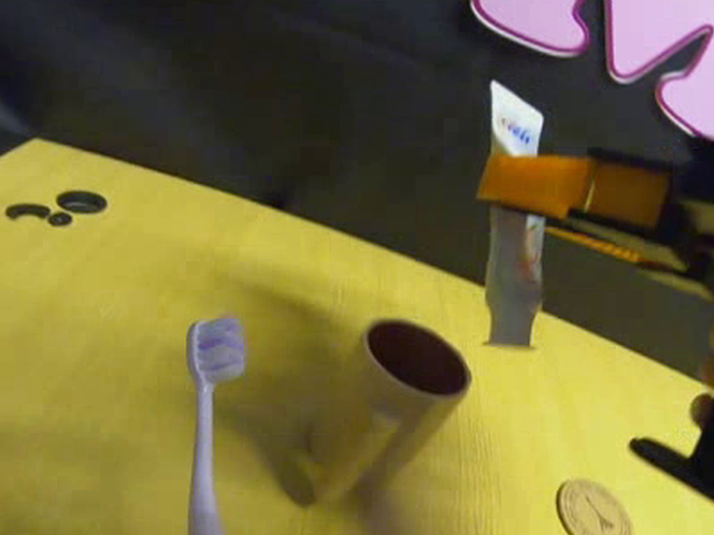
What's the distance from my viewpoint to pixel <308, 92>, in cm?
57.2 centimeters

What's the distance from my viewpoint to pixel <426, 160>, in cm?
61.7 centimeters

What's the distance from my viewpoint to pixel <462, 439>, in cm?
45.4 centimeters

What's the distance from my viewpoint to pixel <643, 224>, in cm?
17.3 centimeters

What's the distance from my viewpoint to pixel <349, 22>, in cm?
51.5 centimeters

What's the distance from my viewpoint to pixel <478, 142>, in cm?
59.4 centimeters

